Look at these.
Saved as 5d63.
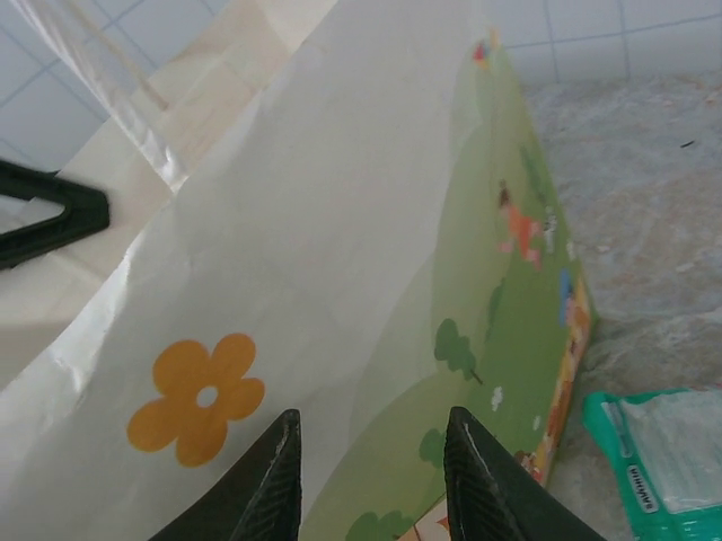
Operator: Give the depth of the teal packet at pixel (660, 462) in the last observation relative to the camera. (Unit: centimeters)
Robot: about 21.2 cm
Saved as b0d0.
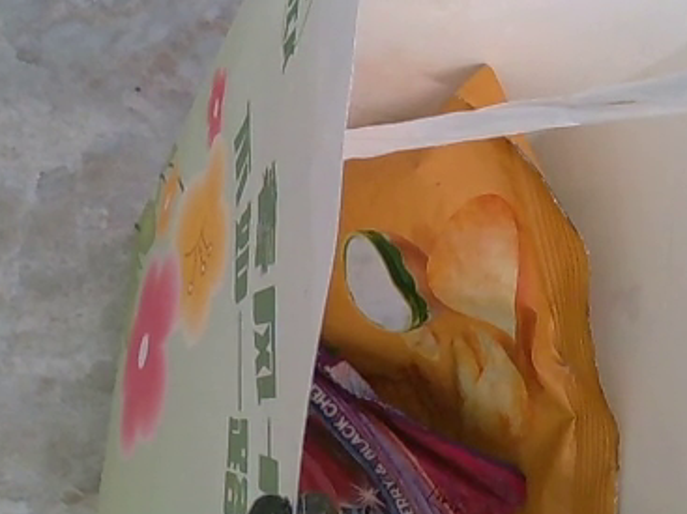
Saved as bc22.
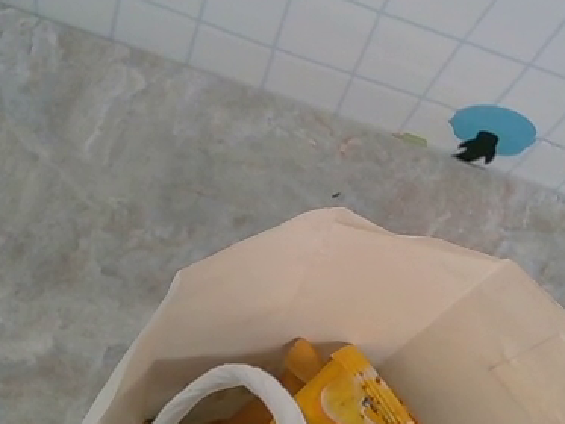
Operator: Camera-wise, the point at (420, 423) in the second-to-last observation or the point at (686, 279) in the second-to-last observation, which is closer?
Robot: the point at (686, 279) in the second-to-last observation
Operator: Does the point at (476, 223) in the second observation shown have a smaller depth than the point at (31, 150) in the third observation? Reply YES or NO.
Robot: YES
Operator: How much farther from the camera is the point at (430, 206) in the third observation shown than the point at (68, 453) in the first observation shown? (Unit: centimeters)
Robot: 48.9 cm
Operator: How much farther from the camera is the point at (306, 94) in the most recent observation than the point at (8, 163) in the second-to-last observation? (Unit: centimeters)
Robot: 28.3 cm
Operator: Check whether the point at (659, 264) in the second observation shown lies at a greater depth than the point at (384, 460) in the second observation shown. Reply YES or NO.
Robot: NO
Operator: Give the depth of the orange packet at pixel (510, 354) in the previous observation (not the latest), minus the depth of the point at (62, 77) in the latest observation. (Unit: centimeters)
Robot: -29.6 cm
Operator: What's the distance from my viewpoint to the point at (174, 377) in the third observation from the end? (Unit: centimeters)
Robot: about 8.1 cm
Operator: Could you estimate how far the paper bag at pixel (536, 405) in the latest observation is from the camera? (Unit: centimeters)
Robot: about 22.7 cm
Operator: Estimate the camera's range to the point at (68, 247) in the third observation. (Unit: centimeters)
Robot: about 43.8 cm
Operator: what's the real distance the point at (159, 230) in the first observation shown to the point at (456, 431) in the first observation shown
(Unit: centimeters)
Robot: about 6.5 cm
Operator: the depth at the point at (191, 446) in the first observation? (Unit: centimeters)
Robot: about 8.3 cm
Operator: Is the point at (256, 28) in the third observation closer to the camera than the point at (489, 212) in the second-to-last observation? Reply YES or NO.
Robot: NO
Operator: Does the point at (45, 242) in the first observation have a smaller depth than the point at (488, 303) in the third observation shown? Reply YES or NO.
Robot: YES
